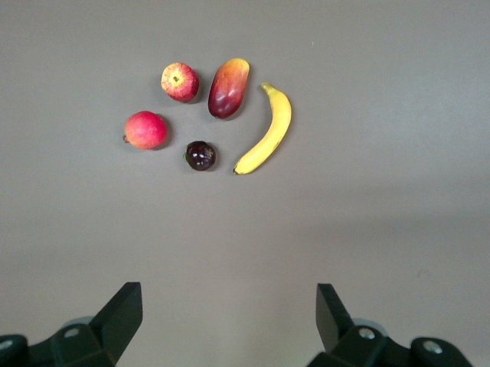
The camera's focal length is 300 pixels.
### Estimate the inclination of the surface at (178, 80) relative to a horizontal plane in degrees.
6°

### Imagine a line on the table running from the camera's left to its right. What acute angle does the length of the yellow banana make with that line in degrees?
72°

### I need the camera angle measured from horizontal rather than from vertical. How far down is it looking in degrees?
84°

